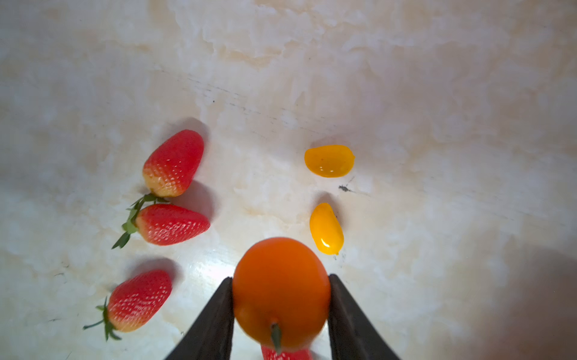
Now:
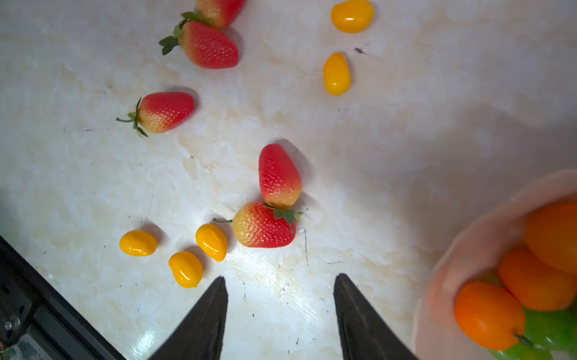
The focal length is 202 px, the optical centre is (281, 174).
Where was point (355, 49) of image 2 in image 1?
[340, 188]
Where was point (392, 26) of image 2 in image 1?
[375, 156]
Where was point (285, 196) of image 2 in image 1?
out of view
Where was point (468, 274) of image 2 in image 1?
out of view
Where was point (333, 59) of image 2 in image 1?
[319, 215]
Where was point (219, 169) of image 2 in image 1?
hidden
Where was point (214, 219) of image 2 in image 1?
out of view
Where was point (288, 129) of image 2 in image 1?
hidden
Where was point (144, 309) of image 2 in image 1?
out of view
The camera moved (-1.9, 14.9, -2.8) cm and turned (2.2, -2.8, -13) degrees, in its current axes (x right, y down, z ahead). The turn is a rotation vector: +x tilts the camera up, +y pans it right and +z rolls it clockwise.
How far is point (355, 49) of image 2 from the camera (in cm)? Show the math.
Same point in image 1: (340, 188)
Lens distortion: small, but non-square pixels can throw off triangulation
Estimated depth ≈ 20.5 cm
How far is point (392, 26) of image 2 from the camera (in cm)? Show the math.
Same point in image 1: (375, 156)
Lens distortion: small, but non-square pixels can throw off triangulation
Estimated depth ≈ 20.1 cm
